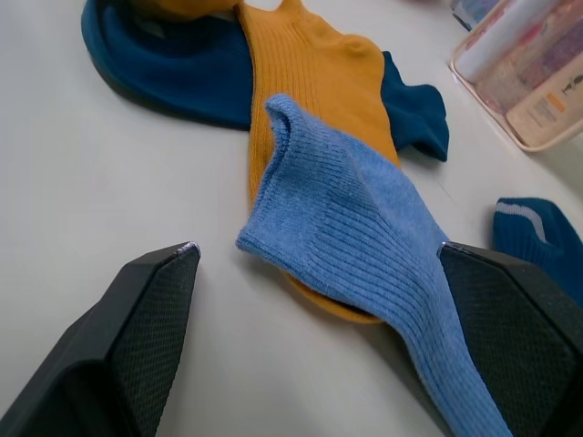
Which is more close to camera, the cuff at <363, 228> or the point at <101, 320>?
point at <101, 320>

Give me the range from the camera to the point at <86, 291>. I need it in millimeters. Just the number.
92

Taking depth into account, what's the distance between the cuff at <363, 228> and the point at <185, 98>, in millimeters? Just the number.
88

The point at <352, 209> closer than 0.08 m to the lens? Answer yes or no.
No

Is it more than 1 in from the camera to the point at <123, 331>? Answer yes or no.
Yes

